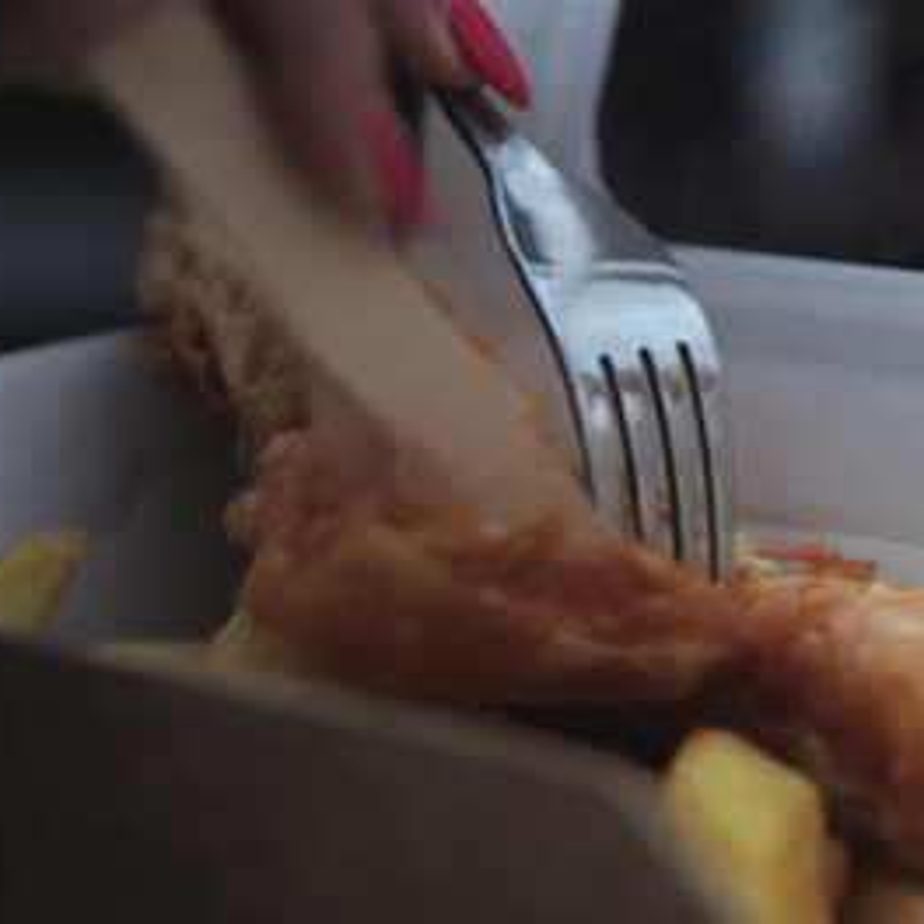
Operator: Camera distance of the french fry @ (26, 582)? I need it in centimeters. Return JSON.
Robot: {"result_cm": 49.6}
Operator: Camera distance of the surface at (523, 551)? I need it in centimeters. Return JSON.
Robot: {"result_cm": 40.0}
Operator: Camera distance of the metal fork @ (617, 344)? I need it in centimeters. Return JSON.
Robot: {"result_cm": 46.3}
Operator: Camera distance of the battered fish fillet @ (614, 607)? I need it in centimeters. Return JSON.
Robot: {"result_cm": 40.2}
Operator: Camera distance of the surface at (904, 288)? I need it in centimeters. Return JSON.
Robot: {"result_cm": 56.1}
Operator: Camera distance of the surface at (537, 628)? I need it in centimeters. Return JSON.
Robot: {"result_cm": 39.3}
